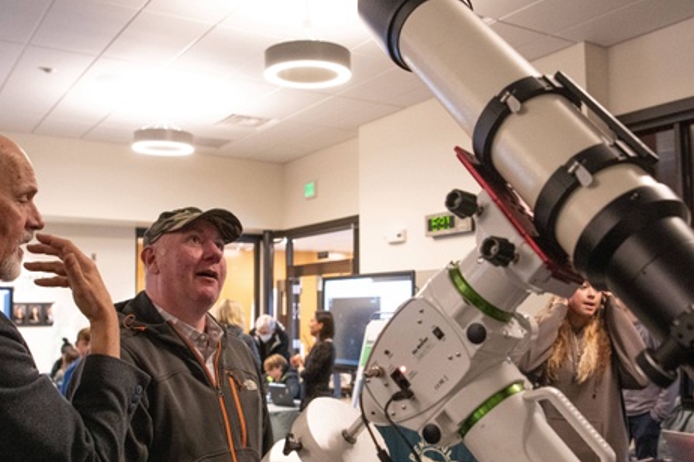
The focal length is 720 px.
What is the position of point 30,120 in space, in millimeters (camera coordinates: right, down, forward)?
(-2848, -991, 6550)

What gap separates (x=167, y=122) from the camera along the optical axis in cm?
656

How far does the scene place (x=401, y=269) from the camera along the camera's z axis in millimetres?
6189

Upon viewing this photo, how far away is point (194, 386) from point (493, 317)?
0.78 m

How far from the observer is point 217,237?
1.79 meters

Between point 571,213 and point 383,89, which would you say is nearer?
point 571,213

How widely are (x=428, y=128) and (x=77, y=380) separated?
5.05 meters

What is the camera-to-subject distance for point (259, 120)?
658 centimetres

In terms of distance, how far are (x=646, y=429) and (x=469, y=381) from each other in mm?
3438

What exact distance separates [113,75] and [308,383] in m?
2.68

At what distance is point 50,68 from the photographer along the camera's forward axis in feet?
16.9

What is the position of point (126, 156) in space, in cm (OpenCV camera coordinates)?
(-228, -77, 752)

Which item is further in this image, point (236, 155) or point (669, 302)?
point (236, 155)

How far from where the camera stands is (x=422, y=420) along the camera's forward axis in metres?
1.03

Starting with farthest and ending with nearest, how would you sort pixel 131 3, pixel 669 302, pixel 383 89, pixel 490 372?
pixel 383 89 → pixel 131 3 → pixel 490 372 → pixel 669 302

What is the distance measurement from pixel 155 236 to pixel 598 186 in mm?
1227

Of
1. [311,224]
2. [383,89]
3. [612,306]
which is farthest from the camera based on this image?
[311,224]

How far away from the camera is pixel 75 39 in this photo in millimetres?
4630

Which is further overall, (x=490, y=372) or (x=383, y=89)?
(x=383, y=89)

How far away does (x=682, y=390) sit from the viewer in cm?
319

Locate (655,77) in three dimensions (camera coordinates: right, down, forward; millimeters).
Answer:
(1927, -959, 4489)

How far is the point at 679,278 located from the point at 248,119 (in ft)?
19.8

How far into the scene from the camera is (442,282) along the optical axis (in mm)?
1033
